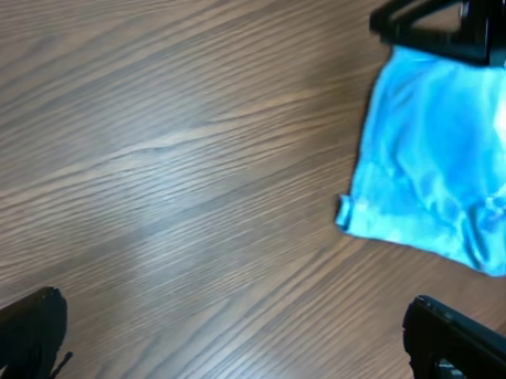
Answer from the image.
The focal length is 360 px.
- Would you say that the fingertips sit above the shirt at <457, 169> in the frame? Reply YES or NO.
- NO
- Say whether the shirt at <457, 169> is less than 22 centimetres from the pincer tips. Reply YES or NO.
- NO
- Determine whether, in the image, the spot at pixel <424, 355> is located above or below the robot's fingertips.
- below
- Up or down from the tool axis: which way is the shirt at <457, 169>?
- down
